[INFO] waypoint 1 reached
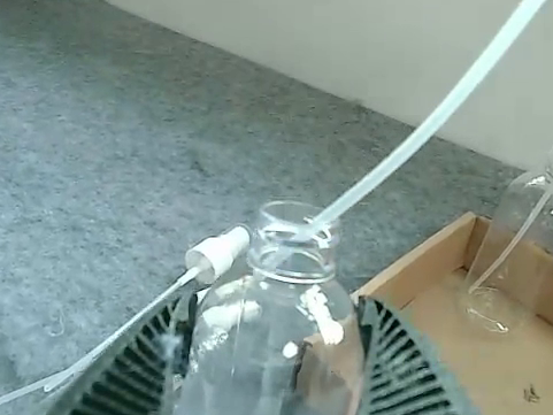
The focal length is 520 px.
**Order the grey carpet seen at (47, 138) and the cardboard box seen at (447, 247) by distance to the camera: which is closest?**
The cardboard box.

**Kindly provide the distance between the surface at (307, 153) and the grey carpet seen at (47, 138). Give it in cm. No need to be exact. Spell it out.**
Twenty centimetres.

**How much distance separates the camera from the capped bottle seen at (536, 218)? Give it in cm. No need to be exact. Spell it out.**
Twenty-five centimetres.

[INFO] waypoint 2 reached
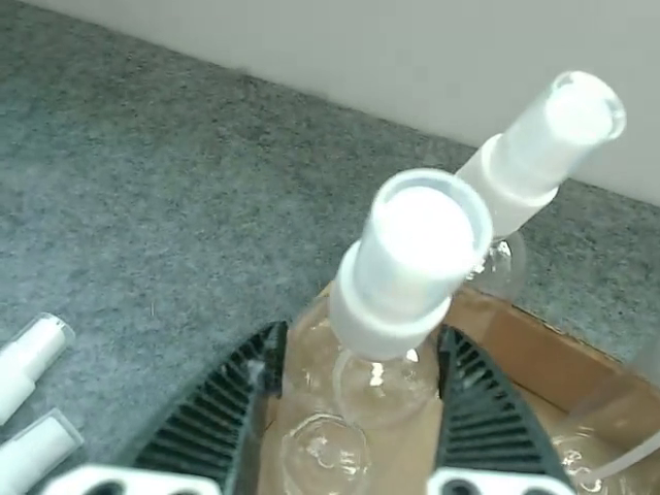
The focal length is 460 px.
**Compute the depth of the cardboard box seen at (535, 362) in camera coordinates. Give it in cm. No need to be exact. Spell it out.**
Twenty centimetres.

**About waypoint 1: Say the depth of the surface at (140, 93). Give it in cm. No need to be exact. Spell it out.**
Forty-seven centimetres.

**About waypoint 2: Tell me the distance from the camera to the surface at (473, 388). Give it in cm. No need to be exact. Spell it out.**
Ten centimetres.

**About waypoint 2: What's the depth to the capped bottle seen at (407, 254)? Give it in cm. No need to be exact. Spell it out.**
Seven centimetres.

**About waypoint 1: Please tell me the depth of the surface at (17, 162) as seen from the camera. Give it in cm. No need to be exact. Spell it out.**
Thirty-seven centimetres.

